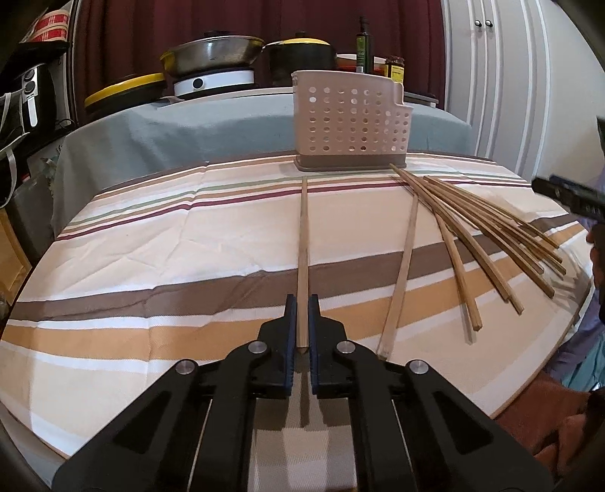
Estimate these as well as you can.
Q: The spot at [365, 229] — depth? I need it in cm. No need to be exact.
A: about 21 cm
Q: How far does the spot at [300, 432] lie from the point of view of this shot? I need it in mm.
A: about 81 mm
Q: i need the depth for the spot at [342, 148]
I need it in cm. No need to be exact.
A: about 31 cm
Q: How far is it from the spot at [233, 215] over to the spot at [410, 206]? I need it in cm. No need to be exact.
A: about 19 cm
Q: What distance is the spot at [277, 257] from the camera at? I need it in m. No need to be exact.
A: about 0.18 m
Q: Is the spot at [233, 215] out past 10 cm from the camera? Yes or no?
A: yes
